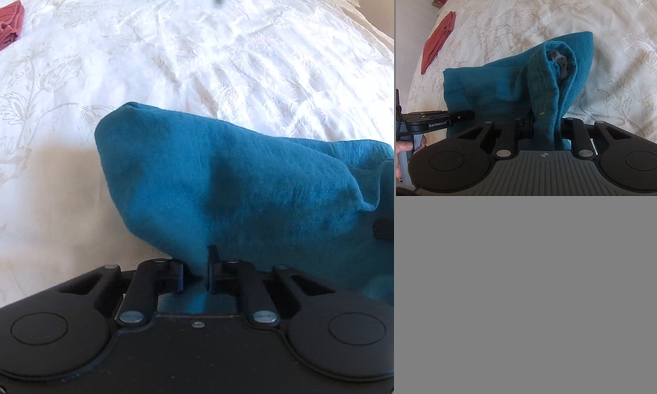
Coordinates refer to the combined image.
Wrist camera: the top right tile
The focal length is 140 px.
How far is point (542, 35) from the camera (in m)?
0.241
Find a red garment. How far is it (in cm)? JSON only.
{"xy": [437, 41], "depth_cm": 49.0}
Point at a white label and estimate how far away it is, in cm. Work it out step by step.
Position in the image: (560, 62)
Endpoints: (553, 49), (567, 76)
Size in pixels = sqrt((567 - 553)^2 + (76 - 49)^2) = 30 px
True size ≈ 2.9 cm
Distance = focal length * true size / size in pixels = 140 * 2.9 / 30 = 13.5 cm
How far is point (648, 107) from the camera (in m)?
0.129
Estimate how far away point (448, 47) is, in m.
0.430
